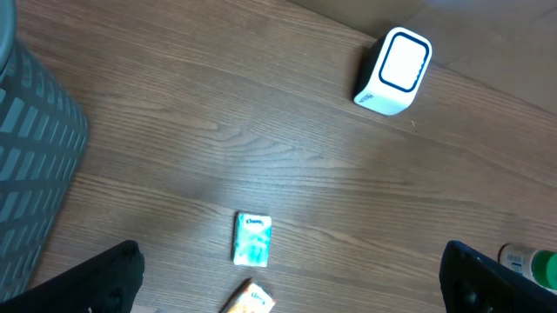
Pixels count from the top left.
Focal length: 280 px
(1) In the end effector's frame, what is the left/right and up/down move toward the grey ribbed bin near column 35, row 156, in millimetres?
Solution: Left: 218 millimetres / down: 37 millimetres
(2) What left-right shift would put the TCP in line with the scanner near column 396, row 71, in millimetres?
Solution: Right: 190 millimetres
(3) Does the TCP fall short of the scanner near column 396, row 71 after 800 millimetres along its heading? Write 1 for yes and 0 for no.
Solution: 0
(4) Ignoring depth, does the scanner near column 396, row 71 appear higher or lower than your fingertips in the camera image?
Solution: Higher
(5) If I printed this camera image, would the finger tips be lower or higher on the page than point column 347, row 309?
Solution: Higher
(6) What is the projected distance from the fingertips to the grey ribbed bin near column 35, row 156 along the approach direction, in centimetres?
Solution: 15.3 centimetres
